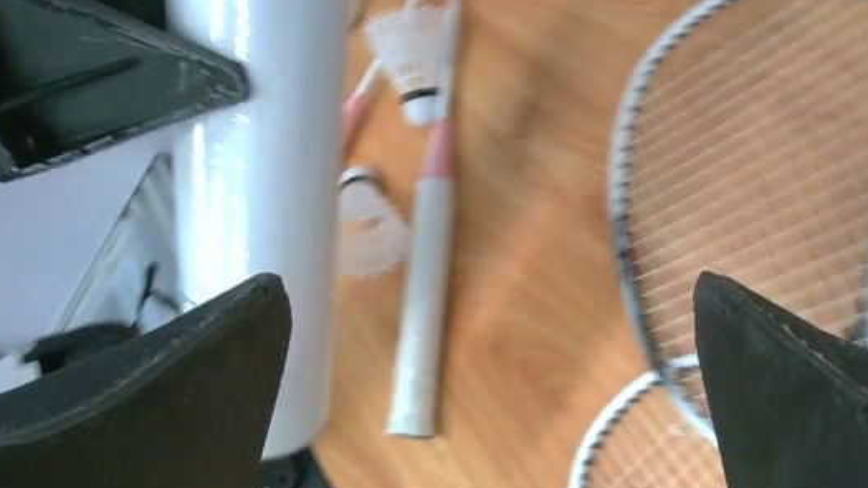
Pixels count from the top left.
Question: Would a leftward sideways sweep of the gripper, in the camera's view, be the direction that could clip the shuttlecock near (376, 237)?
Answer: yes

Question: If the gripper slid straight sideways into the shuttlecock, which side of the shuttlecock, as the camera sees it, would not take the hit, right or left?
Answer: left

